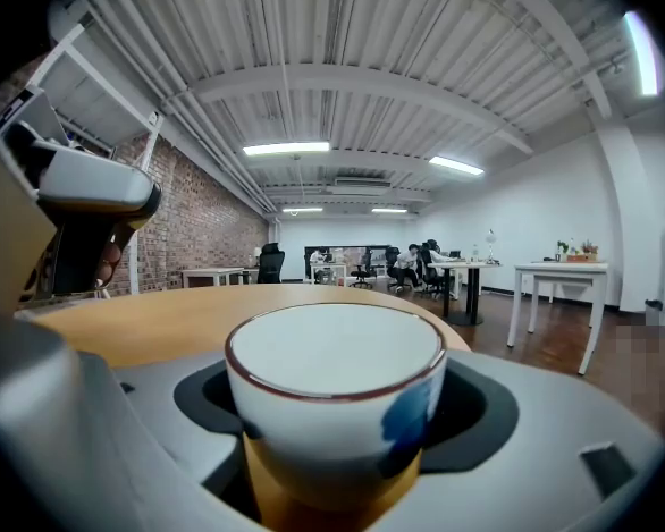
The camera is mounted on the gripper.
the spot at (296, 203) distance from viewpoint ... 446 cm.
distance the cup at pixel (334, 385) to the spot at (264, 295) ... 60 cm.
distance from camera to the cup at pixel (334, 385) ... 7 cm.
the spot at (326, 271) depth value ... 421 cm.
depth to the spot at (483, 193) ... 261 cm.
